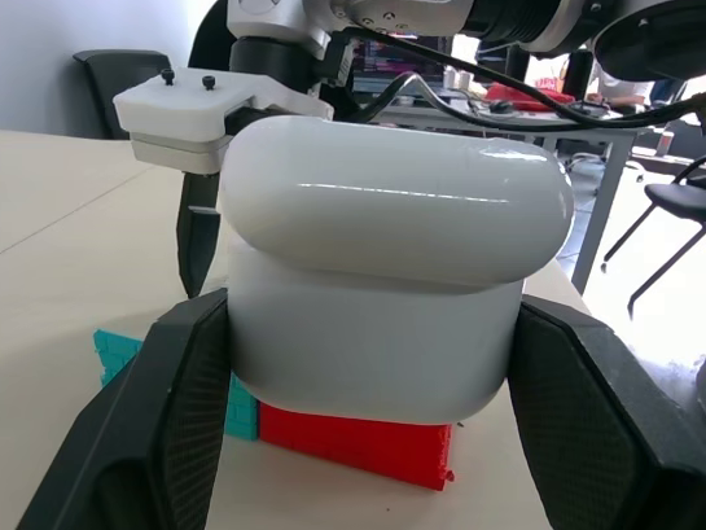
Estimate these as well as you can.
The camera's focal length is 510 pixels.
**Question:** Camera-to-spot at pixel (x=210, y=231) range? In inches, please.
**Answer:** 10.6 in

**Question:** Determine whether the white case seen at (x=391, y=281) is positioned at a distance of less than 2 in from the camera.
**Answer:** no

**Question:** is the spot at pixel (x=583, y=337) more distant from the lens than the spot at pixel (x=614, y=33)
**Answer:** no

